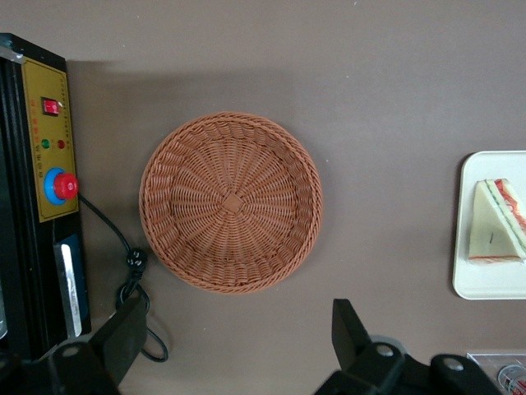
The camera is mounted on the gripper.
Q: my fingertips and the reddish-brown wicker basket near column 231, row 202, less than 60 centimetres apart?
A: Yes.
